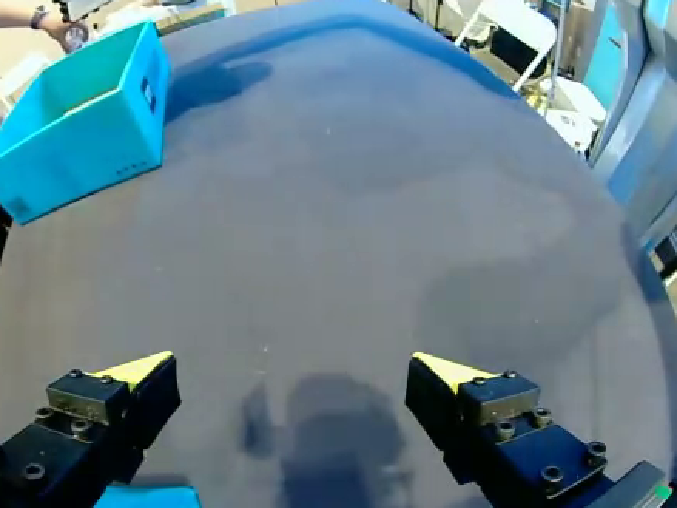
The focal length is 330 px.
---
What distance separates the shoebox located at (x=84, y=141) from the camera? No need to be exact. 312 mm
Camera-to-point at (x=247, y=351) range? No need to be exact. 282 mm
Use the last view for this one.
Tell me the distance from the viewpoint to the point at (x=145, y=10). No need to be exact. 1152 mm
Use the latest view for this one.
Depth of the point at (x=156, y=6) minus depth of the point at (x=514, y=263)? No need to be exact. 820 mm
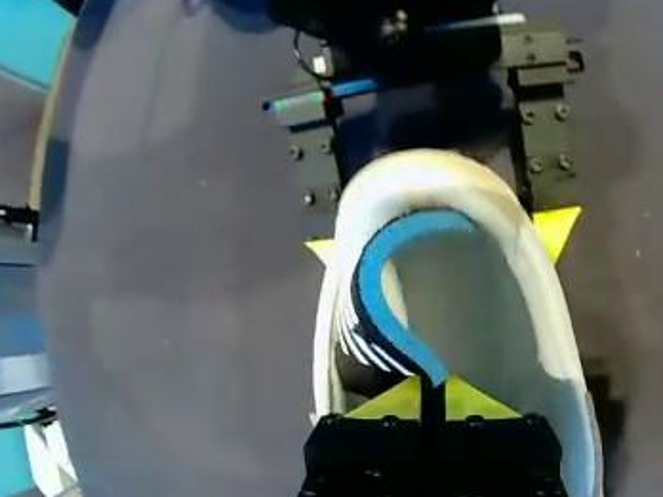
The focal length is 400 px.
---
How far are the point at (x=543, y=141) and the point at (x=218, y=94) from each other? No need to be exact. 228 mm
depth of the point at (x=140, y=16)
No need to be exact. 331 mm
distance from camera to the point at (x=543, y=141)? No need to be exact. 135 mm
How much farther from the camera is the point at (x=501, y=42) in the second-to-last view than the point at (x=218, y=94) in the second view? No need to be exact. 1691 mm
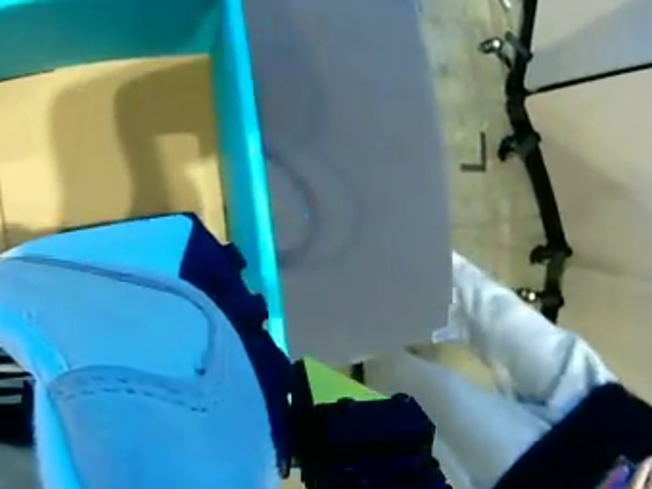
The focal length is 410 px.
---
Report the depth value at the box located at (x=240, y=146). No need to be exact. 240 mm
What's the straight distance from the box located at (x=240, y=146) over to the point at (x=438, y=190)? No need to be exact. 262 mm
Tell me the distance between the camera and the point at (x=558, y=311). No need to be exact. 1550 mm
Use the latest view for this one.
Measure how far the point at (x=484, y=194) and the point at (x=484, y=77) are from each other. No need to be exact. 447 mm
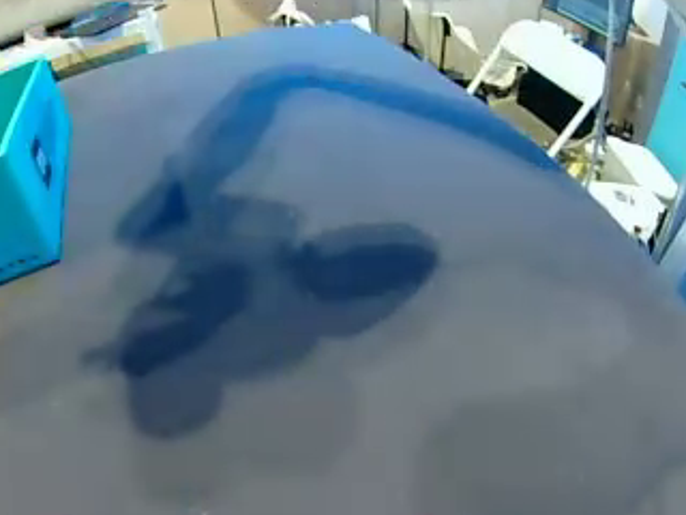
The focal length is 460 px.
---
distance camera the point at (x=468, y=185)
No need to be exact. 521 mm
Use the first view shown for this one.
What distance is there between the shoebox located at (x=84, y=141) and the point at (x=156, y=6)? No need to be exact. 1546 mm
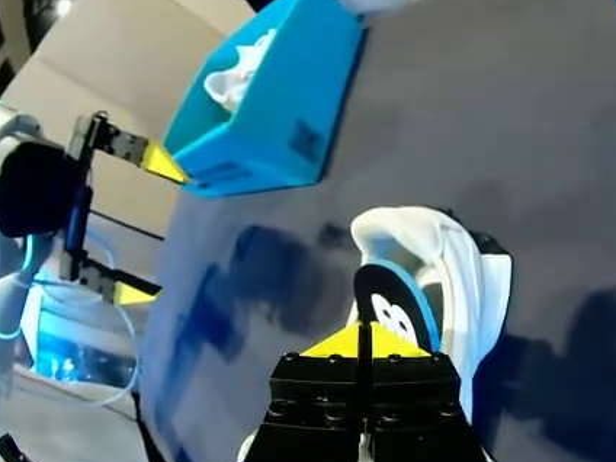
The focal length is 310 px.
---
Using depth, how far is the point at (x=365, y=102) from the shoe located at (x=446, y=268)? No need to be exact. 296 mm
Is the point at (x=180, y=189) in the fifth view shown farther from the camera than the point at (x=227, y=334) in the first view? yep
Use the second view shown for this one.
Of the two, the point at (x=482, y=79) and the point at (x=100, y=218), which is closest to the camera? the point at (x=482, y=79)
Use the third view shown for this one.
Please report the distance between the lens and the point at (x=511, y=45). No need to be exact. 1326 mm
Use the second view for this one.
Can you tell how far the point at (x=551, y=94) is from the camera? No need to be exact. 130 mm
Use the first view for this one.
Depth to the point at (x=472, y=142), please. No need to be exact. 425 mm
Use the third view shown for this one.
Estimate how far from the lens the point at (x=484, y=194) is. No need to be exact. 1439 mm
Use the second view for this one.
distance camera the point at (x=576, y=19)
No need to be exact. 180 mm
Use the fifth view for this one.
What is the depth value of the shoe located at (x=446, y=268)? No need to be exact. 145 mm
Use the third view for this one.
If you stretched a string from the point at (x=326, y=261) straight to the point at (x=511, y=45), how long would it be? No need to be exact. 1413 mm
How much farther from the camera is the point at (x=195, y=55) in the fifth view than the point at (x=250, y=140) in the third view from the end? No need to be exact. 1537 mm
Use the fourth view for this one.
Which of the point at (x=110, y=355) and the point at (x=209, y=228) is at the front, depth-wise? the point at (x=110, y=355)
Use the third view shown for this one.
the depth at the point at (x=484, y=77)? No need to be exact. 1385 mm
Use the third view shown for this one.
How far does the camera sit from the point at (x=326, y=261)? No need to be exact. 397 mm
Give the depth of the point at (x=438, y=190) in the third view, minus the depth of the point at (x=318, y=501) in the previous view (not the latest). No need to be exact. 175 mm
